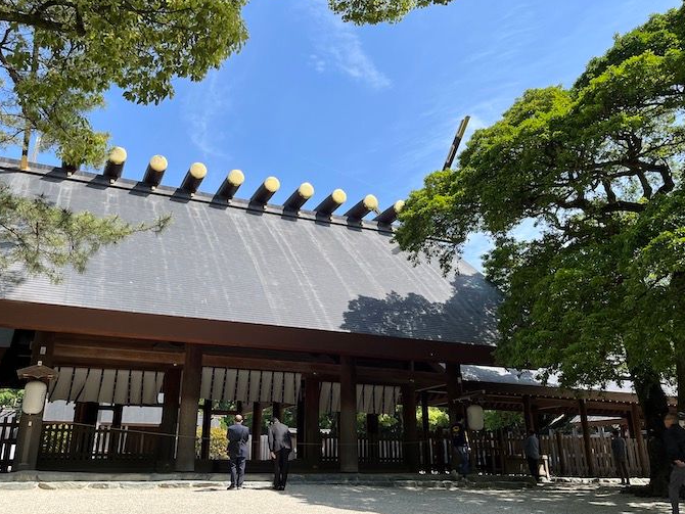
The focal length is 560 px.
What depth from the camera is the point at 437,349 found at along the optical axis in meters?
12.0

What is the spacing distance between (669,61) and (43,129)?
27.3ft

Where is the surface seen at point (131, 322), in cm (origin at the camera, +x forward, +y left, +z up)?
(957, 366, -113)

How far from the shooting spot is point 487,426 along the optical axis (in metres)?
25.3

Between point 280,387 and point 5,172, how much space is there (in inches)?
329

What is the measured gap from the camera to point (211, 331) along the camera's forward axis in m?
10.2

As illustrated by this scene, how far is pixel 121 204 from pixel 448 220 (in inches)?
315

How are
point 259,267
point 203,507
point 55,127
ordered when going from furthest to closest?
point 259,267 > point 203,507 > point 55,127

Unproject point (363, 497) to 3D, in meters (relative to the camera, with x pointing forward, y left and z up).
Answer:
(8.74, -0.32, -3.71)

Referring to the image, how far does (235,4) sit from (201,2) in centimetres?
43

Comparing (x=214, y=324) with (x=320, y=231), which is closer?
(x=214, y=324)

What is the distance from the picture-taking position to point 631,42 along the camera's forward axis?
30.7 ft

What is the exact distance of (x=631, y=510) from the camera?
8158 mm

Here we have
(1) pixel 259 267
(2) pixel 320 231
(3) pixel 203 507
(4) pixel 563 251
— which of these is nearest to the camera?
(3) pixel 203 507

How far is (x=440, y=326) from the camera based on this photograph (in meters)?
12.5

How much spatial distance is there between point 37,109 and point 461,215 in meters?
7.66

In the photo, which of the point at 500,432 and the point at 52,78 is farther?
the point at 500,432

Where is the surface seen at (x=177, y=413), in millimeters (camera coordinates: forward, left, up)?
(12033, 3580, -3386)

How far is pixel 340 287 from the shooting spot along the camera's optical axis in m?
13.1

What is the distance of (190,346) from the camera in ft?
35.4

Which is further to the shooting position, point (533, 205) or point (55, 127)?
point (533, 205)

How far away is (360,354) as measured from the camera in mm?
11581

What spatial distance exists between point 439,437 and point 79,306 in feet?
29.3
